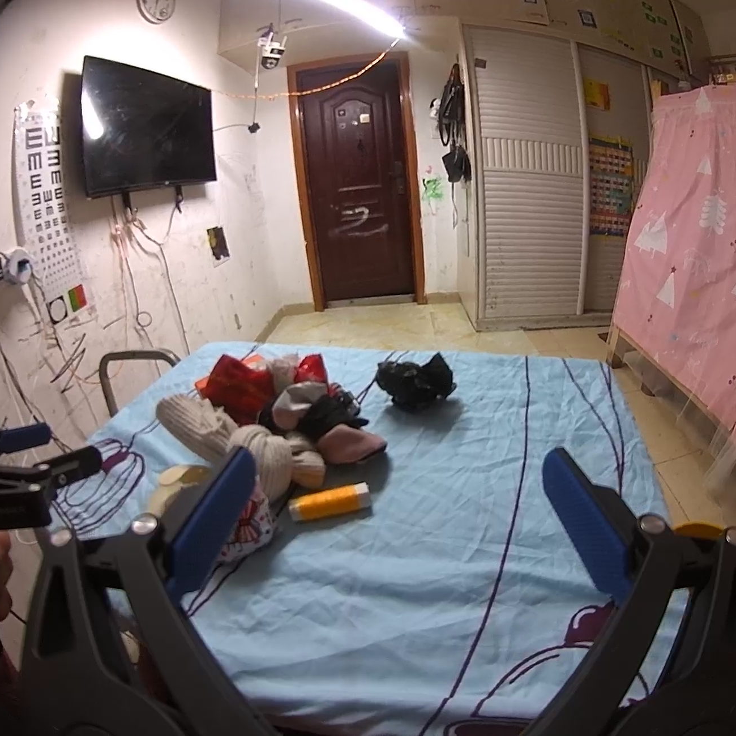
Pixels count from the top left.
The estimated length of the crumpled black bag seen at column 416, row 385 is 70 mm.
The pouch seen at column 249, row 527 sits 187 mm from the camera.
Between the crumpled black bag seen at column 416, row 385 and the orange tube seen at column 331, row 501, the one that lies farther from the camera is the crumpled black bag.
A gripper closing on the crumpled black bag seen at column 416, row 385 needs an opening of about 47 mm.
